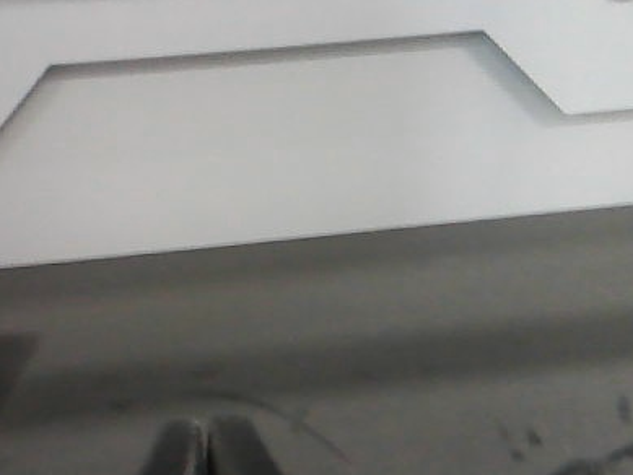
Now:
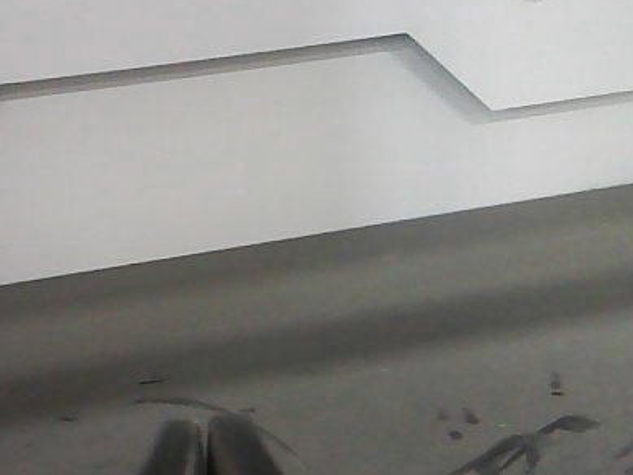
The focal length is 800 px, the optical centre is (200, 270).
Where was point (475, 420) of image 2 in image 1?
[540, 441]
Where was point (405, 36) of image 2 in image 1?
[482, 34]
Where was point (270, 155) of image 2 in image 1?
[332, 148]
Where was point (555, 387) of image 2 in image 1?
[625, 413]
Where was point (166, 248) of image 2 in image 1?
[220, 236]
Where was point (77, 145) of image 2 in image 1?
[138, 128]
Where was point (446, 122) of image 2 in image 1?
[517, 124]
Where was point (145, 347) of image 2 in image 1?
[197, 338]
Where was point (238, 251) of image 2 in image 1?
[292, 244]
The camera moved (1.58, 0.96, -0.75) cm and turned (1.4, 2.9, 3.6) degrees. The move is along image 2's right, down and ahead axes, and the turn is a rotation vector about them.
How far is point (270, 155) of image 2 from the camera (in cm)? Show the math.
Same point in image 1: (332, 148)
Lens distortion: small
Without the rotation = (332, 148) rotated by (-1.4, -2.9, -3.6) degrees = (283, 162)
Parallax in x = 283 − 270 = 13 px
Pixels from centre = 283 − 200 = 83 px
Depth = (focal length × move right − pixels from centre × move ahead) / parallax = (800 × 1.58 − 83 × (-0.75)) / 13 = (1264 − (-62.25)) / 13 = 1326.25 / 13 = 102.0 cm
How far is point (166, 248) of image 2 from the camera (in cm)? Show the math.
Same point in image 1: (220, 236)
Lens distortion: small
Without the rotation = (220, 236) rotated by (-1.4, -2.9, -3.6) degrees = (178, 256)
Parallax in x = 178 − 166 = 12 px
Pixels from centre = 178 − 200 = -22 px
Depth = (focal length × move right − pixels from centre × move ahead) / parallax = (800 × 1.58 − (-22) × (-0.75)) / 12 = (1264 − 16.5) / 12 = 1247.5 / 12 = 104.0 cm
